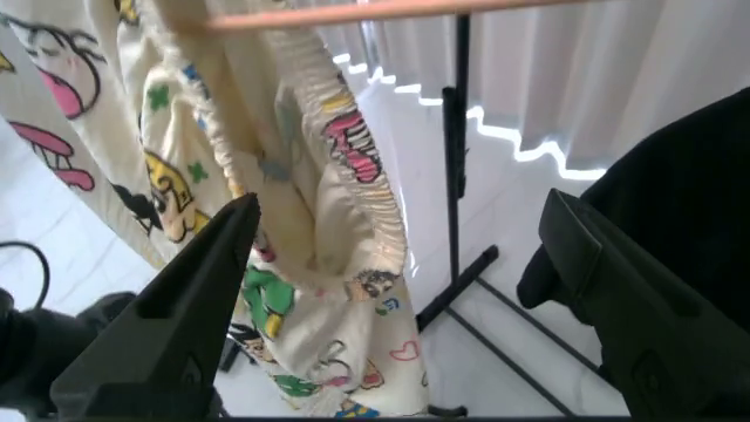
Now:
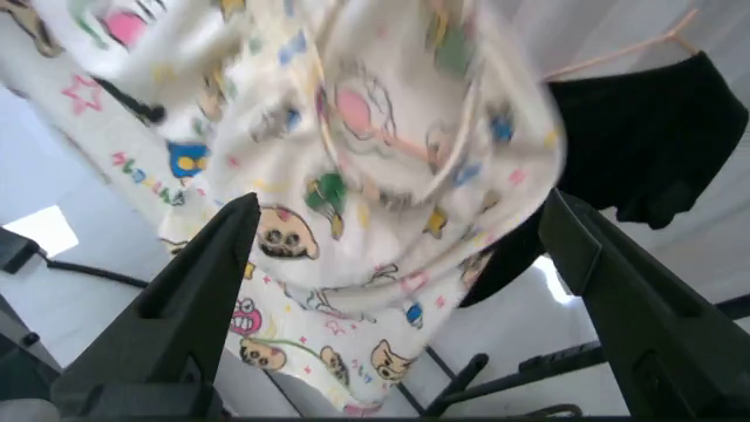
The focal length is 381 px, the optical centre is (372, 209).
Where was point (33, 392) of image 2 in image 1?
out of view
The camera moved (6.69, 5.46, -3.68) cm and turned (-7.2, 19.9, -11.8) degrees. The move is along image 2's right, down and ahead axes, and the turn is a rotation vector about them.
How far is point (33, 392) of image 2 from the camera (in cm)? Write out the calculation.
Same point in image 1: out of view, so can't triangulate
Depth ≈ 31.8 cm
